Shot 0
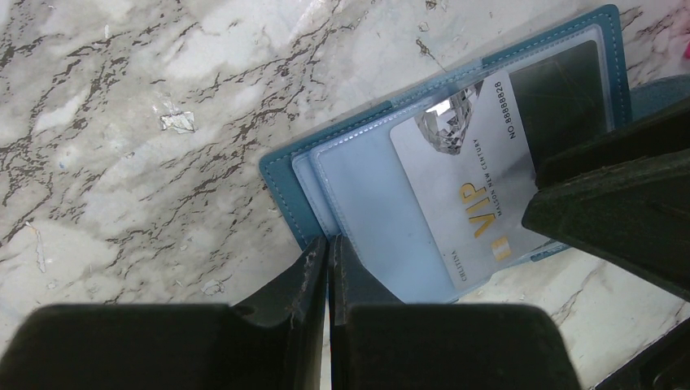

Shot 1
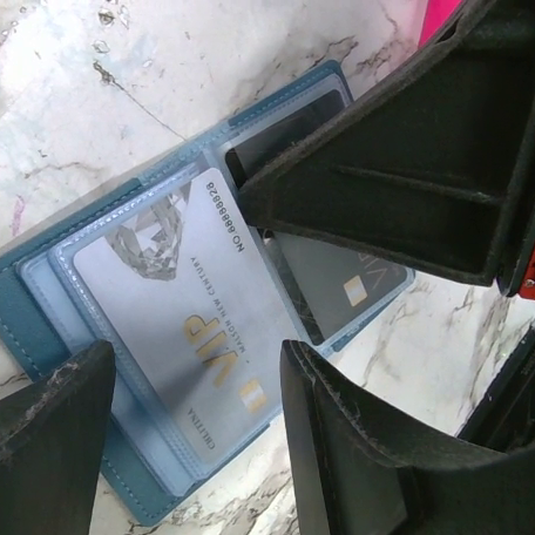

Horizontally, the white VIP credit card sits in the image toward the left.
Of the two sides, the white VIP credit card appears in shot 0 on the right.
